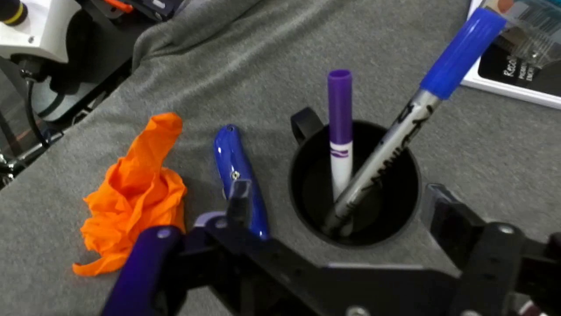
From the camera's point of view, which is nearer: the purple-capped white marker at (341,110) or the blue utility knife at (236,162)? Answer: the purple-capped white marker
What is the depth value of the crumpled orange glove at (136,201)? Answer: 29.2 centimeters
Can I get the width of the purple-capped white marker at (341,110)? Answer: 1.4 centimeters
